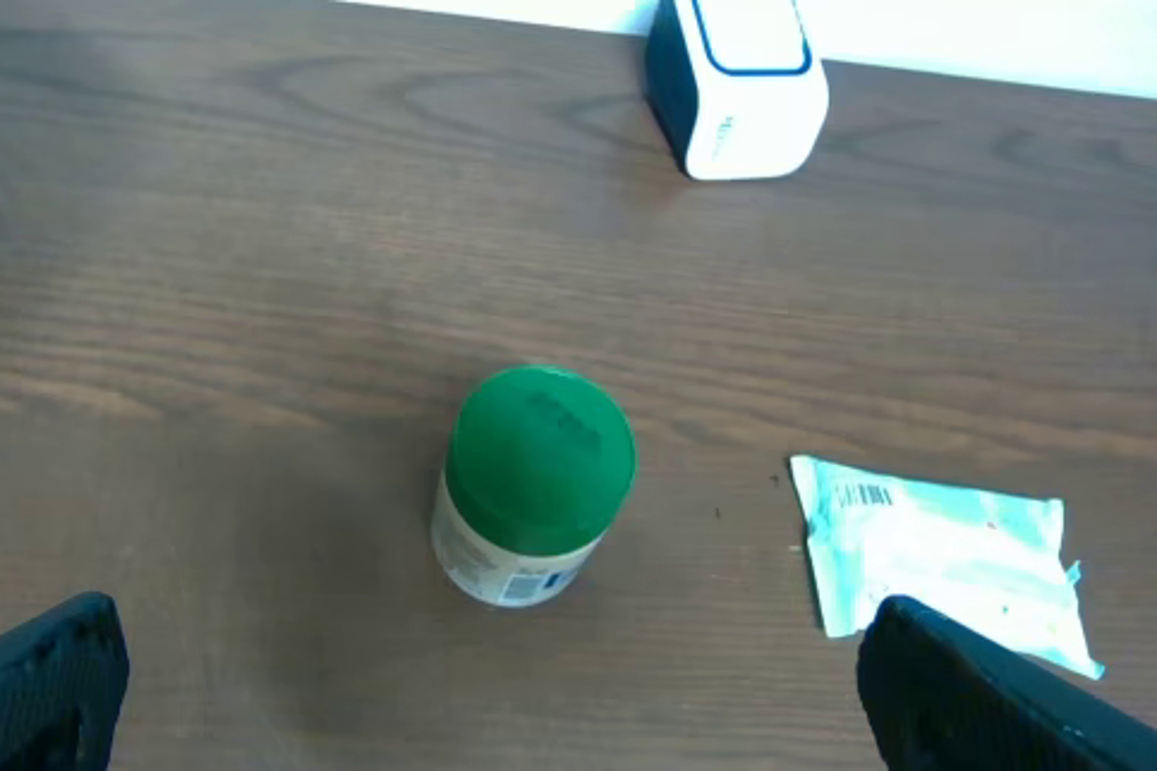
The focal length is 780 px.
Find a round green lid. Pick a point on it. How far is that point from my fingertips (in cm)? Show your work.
Where the fingertips would meet: at (480, 640), depth: about 9.5 cm
Round green lid: at (542, 444), depth: about 27.1 cm
Ahead = object depth - fingertip depth = 27.1 - 9.5 = 17.6 cm
Right of the fingertips: about 2.0 cm
Down from the fingertips: about -0.6 cm
Distance = sqrt(ahead^2 + right^2 + down^2) = sqrt(17.6^2 + 2.0^2 + (-0.6)^2) = 17.7 cm
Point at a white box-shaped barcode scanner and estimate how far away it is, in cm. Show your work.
Position in the image: (734, 68)
Opposite edges: (647, 69), (820, 69)
Size in the image = 820 - 647 = 173 px
True size: about 10.8 cm
Distance = focal length * true size / size in the image = 780 * 10.8 / 173 = 48.7 cm
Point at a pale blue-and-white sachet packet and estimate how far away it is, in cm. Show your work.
Position in the image: (947, 544)
Opposite edges: (807, 545), (1074, 586)
Size in the image = sqrt((1074 - 807)^2 + (586 - 545)^2) = 270 px
True size: about 11.9 cm
Distance = focal length * true size / size in the image = 780 * 11.9 / 270 = 34.4 cm
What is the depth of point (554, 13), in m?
0.571
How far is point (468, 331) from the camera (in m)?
0.402
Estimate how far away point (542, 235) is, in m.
0.450
